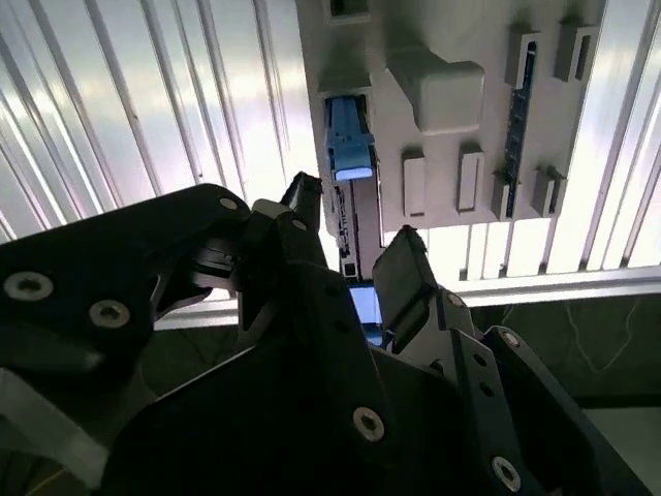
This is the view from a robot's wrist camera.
| the surface at [209, 345] → the surface at [433, 40] length | 1479 mm |
| range to the surface at [98, 42] | 303 mm |
| the surface at [209, 345] vs the surface at [433, 40] closest | The surface at [433, 40] |
| the surface at [107, 31] observed depth | 299 mm |
